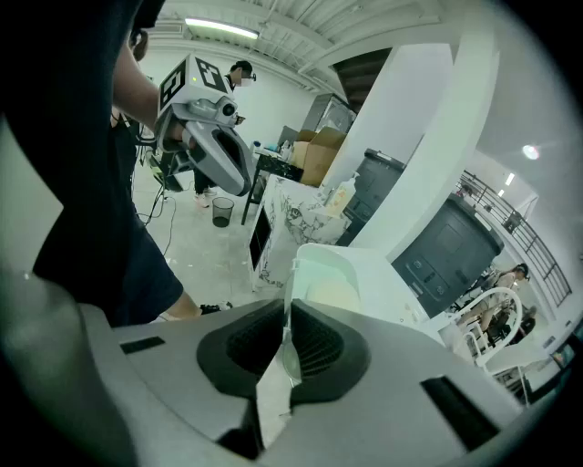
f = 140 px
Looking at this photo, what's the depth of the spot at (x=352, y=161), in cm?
Around 126.2 cm
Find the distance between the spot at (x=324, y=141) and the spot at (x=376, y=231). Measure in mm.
Around 1102 mm
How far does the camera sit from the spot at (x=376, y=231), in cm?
Around 69.0 cm
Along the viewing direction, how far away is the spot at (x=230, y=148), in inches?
Around 6.3 in
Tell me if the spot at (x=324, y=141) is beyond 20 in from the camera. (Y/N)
Y
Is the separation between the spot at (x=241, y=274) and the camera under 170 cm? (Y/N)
Y
